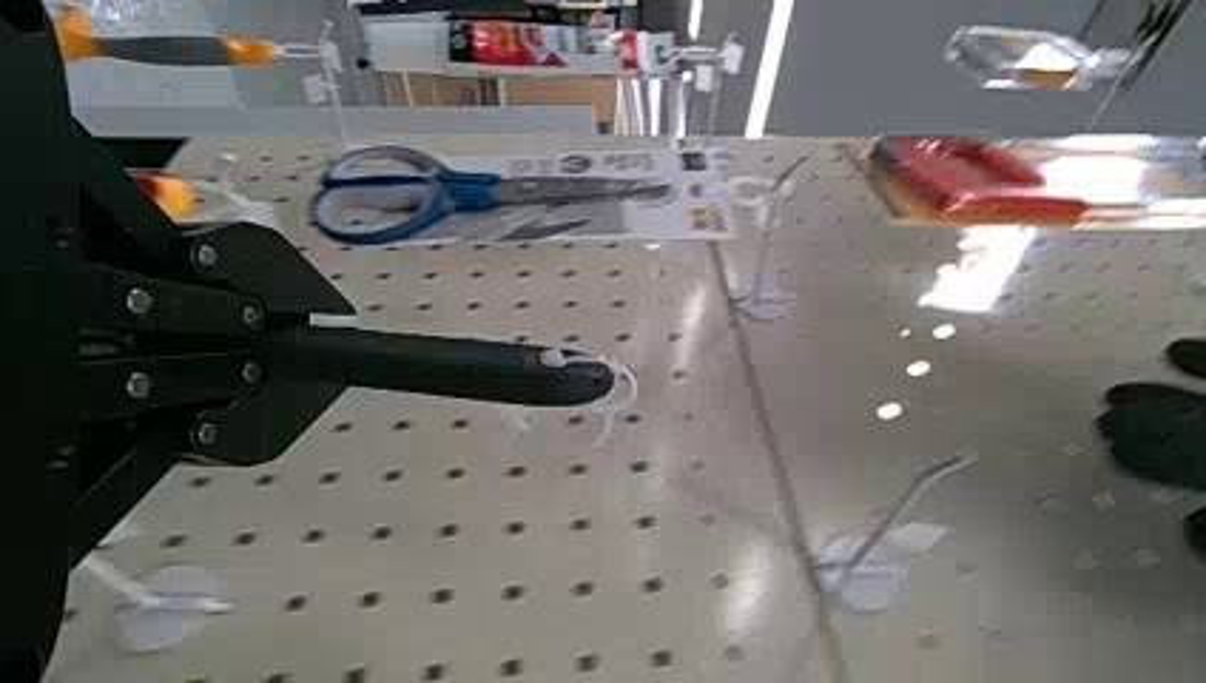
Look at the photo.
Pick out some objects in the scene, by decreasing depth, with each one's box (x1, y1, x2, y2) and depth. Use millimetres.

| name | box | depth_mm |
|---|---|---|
| clear plastic package | [944, 26, 1132, 91] | 436 |
| red white package | [449, 20, 640, 71] | 414 |
| orange handled screwdriver | [57, 6, 284, 65] | 399 |
| clear plastic package | [862, 137, 1206, 231] | 328 |
| blue scissors | [310, 145, 671, 245] | 295 |

